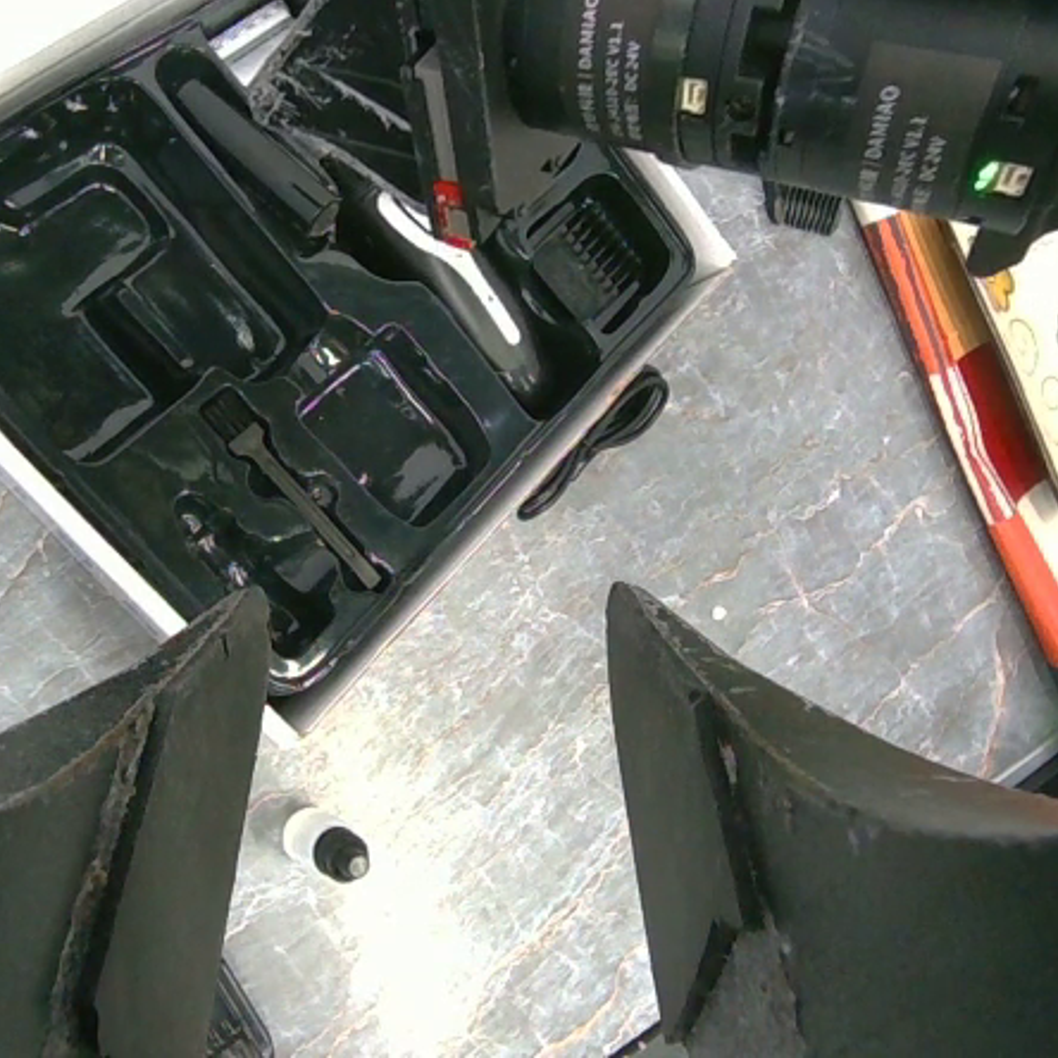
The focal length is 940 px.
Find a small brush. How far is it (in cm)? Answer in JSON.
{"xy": [229, 415], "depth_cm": 30.2}
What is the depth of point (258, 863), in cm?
33.7
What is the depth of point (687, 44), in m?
0.172
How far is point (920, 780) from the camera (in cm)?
7.4
